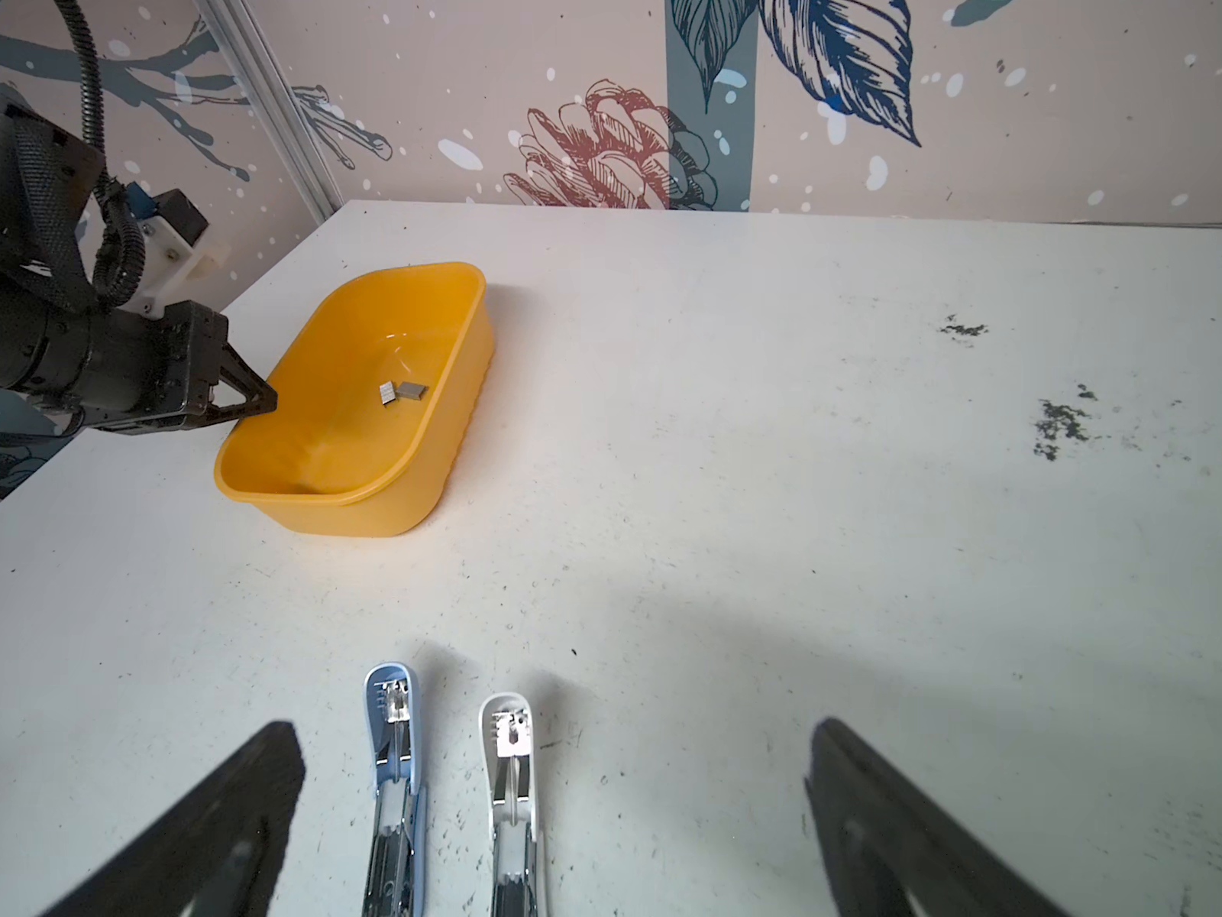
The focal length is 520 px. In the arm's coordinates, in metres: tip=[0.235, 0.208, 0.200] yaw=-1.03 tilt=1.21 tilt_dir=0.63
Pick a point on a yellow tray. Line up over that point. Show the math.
Yellow tray: pixel (363, 513)
Going straight down, the gripper lands at: (648, 864)
Error right in the picture ≈ -0.160 m
Error up in the picture ≈ 0.173 m
Picture right, in the arm's axes = (cos(yaw), sin(yaw)) = (cos(-1.03), sin(-1.03)) = (0.515, -0.857)
Picture up, in the arm's axes = (-sin(yaw), cos(yaw)) = (0.857, 0.515)
Move = error right * picture right + error up * picture up = -0.160 * (0.515, -0.857) + 0.173 * (0.857, 0.515) = (0.066, 0.226) m
New position = tip + move = (0.235, 0.208) + (0.066, 0.226) = (0.301, 0.434) m
Distance to move = sqrt(0.066^2 + 0.226^2) = 0.235 m
Lined up before moving (within 0.02 m)? 0.235 >= 0.02, so no
